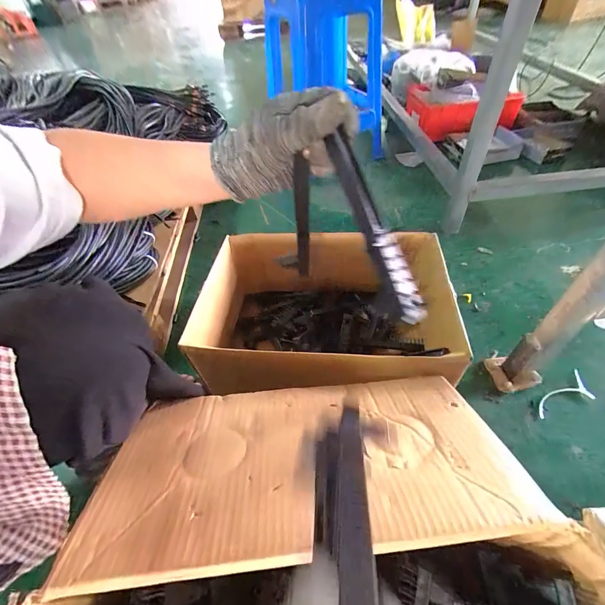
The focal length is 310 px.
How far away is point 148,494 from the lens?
1.067 ft

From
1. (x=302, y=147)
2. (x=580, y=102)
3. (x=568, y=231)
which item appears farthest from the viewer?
(x=580, y=102)

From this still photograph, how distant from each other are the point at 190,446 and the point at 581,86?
1825 millimetres

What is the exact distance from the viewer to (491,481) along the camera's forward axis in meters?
0.313

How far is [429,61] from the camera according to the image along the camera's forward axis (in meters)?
1.139

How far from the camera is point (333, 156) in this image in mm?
259

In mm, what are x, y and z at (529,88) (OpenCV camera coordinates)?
(1000, -941, 1380)

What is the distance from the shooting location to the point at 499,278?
803mm

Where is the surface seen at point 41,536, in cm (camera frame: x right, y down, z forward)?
(-25.6, 22.9, 30.7)

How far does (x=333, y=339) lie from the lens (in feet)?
2.155

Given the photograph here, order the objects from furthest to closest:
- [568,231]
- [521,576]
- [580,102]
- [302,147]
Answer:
[580,102], [568,231], [521,576], [302,147]

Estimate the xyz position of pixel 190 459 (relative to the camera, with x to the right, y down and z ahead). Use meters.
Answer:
(-0.130, 0.181, 0.363)

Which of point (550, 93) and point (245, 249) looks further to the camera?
point (550, 93)

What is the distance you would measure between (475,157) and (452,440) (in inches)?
26.57

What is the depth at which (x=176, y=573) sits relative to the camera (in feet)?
0.869

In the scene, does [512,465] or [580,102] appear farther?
[580,102]

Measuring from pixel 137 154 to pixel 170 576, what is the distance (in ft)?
1.215

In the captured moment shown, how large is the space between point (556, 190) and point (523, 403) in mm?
576

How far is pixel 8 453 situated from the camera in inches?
10.05

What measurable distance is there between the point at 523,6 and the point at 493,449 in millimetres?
708

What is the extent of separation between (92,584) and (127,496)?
2.88 inches

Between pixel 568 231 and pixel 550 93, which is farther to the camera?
pixel 550 93

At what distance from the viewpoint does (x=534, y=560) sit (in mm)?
328
